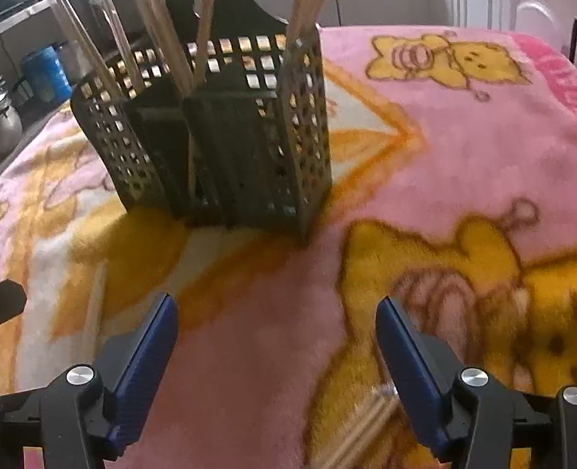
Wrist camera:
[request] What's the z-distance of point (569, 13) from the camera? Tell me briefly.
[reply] Point (569, 13) appears at a camera distance of 14.5 inches.
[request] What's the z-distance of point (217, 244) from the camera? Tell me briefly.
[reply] Point (217, 244) appears at a camera distance of 10.1 inches.
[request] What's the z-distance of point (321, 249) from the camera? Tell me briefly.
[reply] Point (321, 249) appears at a camera distance of 9.4 inches.
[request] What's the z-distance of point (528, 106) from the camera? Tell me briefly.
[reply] Point (528, 106) appears at a camera distance of 12.1 inches.
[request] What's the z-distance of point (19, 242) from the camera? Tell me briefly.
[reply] Point (19, 242) appears at a camera distance of 12.0 inches.
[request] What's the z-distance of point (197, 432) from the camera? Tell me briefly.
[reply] Point (197, 432) appears at a camera distance of 6.7 inches.
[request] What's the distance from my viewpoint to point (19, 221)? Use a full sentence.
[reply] As far as I can tell, point (19, 221) is 12.9 inches from the camera.
